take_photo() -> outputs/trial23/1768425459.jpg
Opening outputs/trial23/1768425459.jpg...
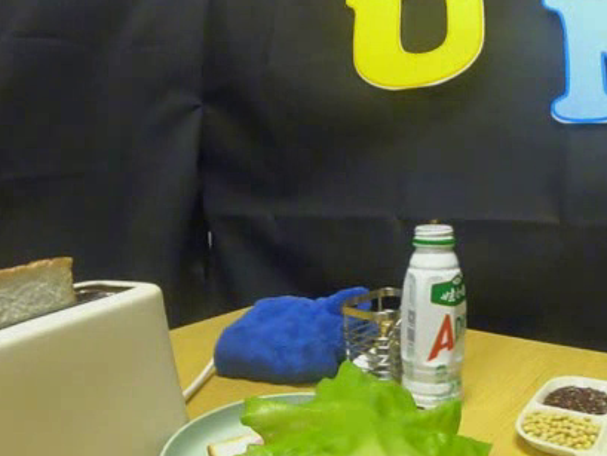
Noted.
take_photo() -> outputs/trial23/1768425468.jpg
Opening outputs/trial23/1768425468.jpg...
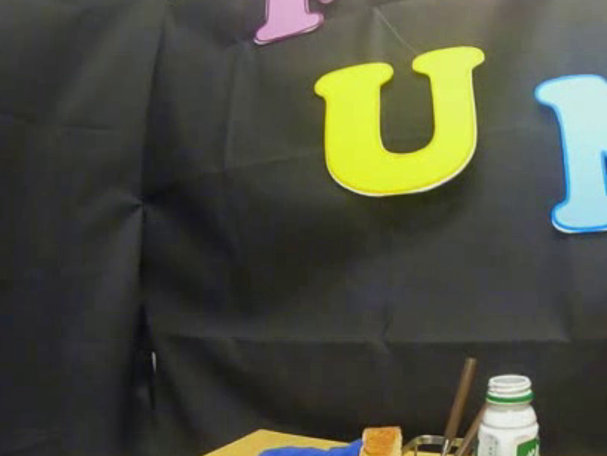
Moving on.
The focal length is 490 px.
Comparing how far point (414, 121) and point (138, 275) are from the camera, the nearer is point (414, 121).
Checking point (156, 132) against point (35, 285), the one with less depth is point (35, 285).
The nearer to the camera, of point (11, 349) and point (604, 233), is point (604, 233).
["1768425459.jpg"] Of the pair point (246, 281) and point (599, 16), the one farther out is point (246, 281).
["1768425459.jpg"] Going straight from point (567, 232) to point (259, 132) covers 71.3 cm.
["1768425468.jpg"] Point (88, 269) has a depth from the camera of 98.2 cm.
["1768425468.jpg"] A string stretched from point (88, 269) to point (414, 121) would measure 73.6 cm.
